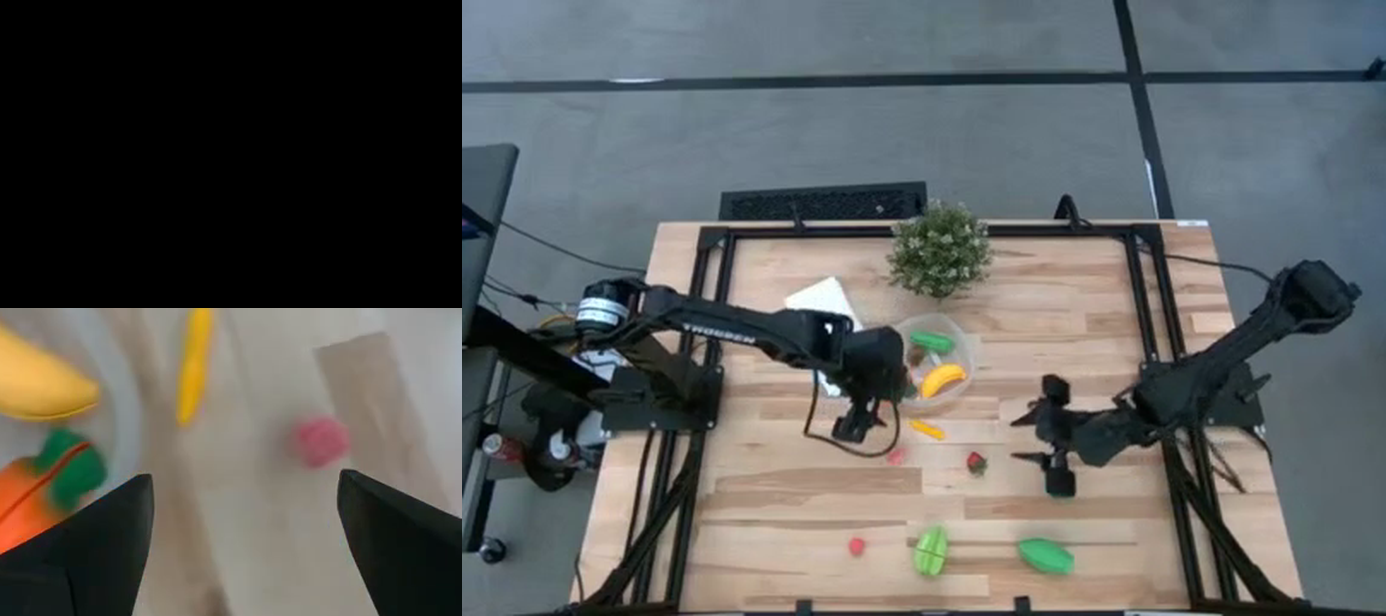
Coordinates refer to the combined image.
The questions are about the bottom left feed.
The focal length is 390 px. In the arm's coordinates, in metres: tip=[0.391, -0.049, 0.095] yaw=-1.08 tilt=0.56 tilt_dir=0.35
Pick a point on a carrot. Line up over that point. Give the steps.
Carrot: at (18, 509)
Spot straight below the gripper: (211, 497)
Error right in the image: about -0.083 m
Error up in the image: about -0.005 m
Image right, in the arm's axes = (cos(yaw), sin(yaw)) = (cos(-1.08), sin(-1.08)) = (0.471, -0.882)
Image up, in the arm's axes = (-sin(yaw), cos(yaw)) = (0.882, 0.471)
Move = error right * image right + error up * image up = -0.083 * (0.471, -0.882) + (-0.005) * (0.882, 0.471) = (-0.044, 0.071) m
New position = tip + move = (0.391, -0.049) + (-0.044, 0.071) = (0.347, 0.022) m
Distance to move = sqrt((-0.044)^2 + 0.071^2) = 0.084 m
Already lined up (within 0.02 m)? 0.084 >= 0.02, so no
